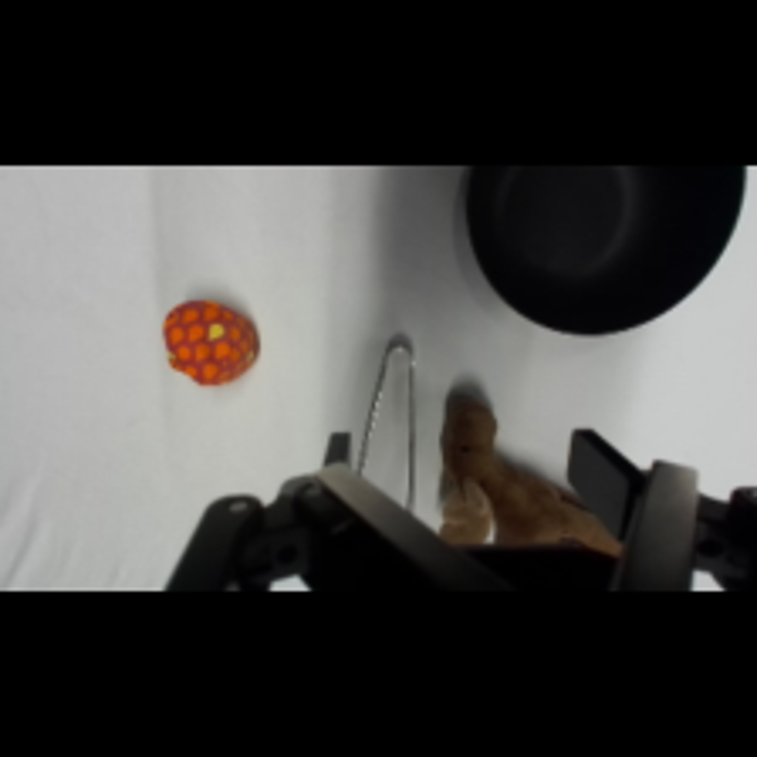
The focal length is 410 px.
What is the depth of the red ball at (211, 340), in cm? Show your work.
Physical size ~ 6.2 cm
Edges: (211, 302), (211, 383)
Apparent size = 383 - 302 = 81 px
Depth = focal length * physical size / apparent size = 410 * 6.2 / 81 = 31.4 cm
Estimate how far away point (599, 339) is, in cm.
34.8
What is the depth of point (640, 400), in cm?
36.1
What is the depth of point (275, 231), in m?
0.331
